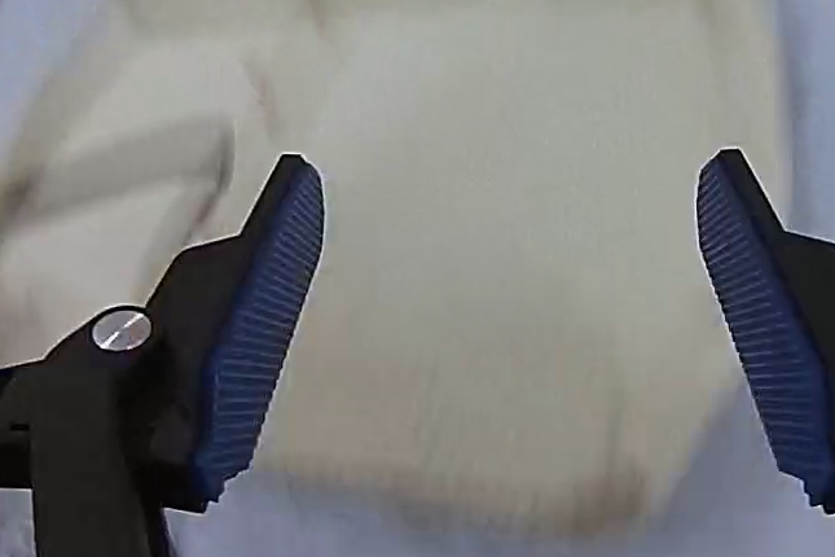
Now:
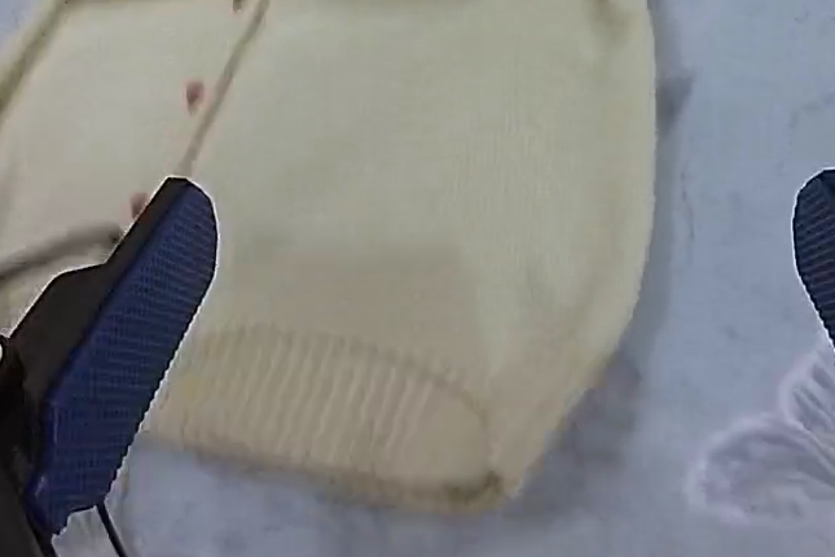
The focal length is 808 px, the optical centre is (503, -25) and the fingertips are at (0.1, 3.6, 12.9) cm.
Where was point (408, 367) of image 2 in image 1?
[517, 388]
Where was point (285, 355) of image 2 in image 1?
[376, 373]
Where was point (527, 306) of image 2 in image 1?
[644, 324]
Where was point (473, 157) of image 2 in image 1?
[578, 161]
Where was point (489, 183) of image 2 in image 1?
[599, 188]
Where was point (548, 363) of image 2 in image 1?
[671, 387]
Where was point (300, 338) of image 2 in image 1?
[393, 355]
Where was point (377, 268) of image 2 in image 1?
[478, 279]
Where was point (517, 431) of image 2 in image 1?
[645, 459]
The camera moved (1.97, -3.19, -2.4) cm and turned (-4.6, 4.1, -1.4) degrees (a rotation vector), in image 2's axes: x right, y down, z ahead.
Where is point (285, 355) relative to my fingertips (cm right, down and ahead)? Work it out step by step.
Same point in image 1: (376, 373)
Lens distortion: too large to triangulate
Depth by eye ≈ 28.7 cm
Right of the camera ≈ -8.6 cm
Down from the camera ≈ 15.1 cm
From the fingertips = (right, down, depth) − fingertips = (-8.6, 15.1, 28.7) − (0.1, 3.6, 12.9) = (-8.7, 11.5, 15.8) cm
Would the fingertips close on that exact spot? no
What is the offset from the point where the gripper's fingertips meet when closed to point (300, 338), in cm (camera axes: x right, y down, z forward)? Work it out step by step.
Same point in image 1: (393, 355)
Lens distortion: too large to triangulate
Depth by eye ≈ 29.3 cm
Right of the camera ≈ -8.1 cm
Down from the camera ≈ 14.6 cm
From the fingertips = (right, down, depth) − fingertips = (-8.1, 14.6, 29.3) − (0.1, 3.6, 12.9) = (-8.2, 11.0, 16.4) cm
Would the fingertips close on that exact spot? no
